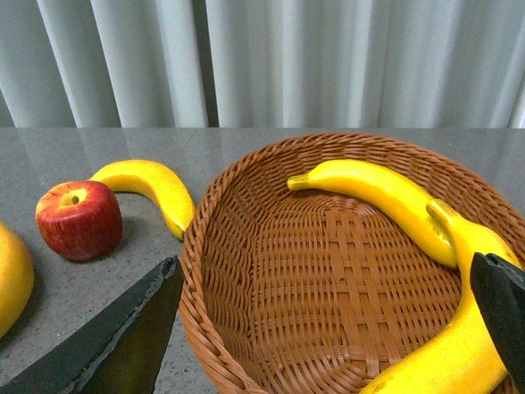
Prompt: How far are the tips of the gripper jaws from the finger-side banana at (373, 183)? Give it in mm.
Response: 279 millimeters

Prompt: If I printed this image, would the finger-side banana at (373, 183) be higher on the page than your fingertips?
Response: yes

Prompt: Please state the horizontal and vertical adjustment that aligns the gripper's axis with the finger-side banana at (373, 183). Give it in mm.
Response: 81 millimeters to the right and 113 millimeters down

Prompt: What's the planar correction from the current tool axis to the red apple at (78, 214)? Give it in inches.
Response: 7.4 inches to the left and 4.2 inches down

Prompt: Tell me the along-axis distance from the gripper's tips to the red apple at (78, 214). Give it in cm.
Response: 17.4 centimeters

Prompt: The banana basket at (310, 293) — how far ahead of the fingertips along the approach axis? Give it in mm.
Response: 126 millimeters

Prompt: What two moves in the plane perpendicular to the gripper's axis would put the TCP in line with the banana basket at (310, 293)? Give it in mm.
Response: 11 millimeters to the right and 148 millimeters down

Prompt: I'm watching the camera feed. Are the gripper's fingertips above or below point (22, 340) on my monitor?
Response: above

